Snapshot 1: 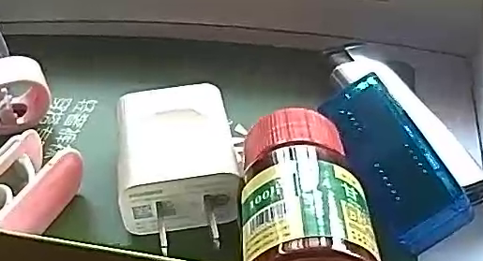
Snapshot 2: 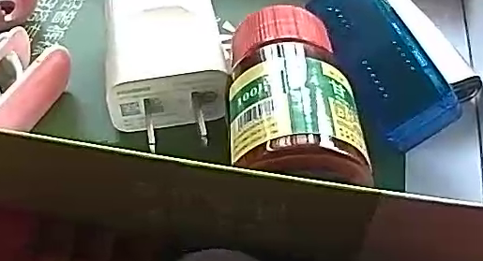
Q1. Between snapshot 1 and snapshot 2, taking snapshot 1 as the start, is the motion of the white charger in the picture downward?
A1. no

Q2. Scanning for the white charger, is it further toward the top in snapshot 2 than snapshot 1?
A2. yes

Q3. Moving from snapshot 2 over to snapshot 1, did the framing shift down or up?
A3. up

